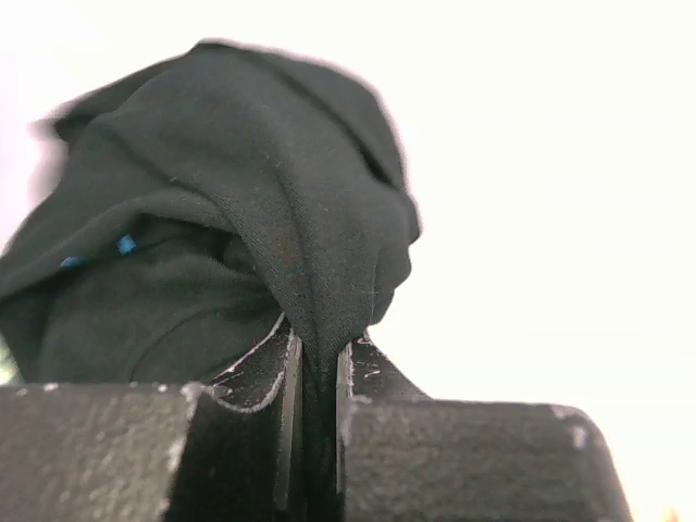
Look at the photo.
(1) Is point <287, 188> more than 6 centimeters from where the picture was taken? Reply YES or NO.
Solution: YES
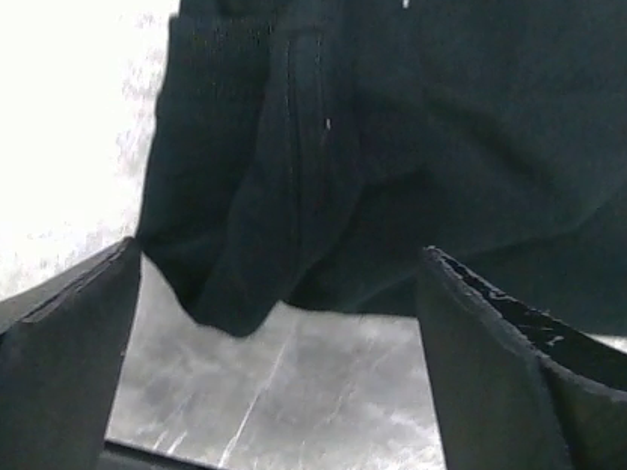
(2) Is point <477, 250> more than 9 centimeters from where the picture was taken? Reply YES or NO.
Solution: YES
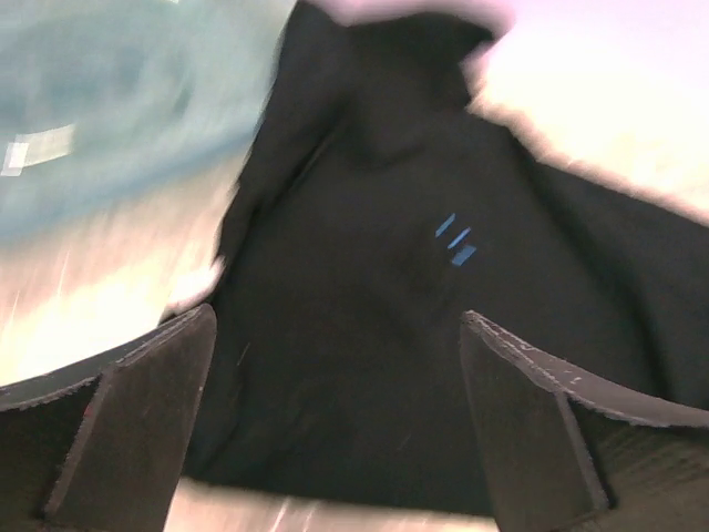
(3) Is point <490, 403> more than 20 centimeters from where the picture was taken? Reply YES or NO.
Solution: NO
